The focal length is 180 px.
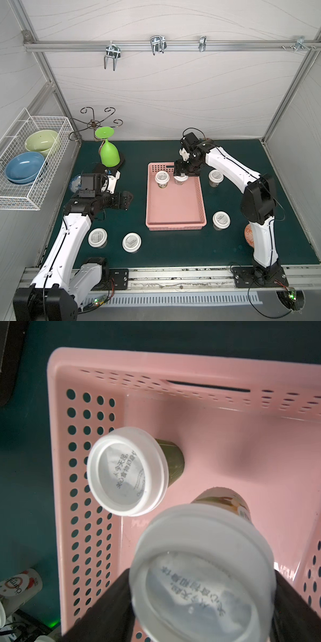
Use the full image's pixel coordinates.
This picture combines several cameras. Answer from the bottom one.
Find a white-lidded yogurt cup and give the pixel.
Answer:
(202, 565)

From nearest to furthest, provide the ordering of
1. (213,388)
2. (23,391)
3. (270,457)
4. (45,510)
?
(213,388) → (270,457) → (23,391) → (45,510)

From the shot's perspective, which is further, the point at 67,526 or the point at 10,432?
the point at 10,432

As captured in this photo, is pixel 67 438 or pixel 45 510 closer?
pixel 67 438

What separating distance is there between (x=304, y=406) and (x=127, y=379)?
14.2cm

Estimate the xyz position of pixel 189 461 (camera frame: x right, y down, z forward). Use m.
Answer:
(0.036, -0.022, 0.210)

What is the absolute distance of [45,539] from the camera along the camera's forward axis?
38.6 cm

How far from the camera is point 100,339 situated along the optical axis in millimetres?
246

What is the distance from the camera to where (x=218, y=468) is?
195 millimetres

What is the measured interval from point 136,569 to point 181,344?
0.208 meters

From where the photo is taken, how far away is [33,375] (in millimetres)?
318

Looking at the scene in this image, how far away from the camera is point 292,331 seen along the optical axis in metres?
0.138

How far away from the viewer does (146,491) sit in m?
0.147

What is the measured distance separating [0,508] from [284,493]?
0.525 m

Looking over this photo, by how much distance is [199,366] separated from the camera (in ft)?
0.336

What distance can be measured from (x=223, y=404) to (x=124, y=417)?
0.404ft

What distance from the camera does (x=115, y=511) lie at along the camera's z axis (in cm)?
16.2

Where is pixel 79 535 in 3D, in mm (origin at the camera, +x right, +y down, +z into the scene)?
(-86, 54, 220)
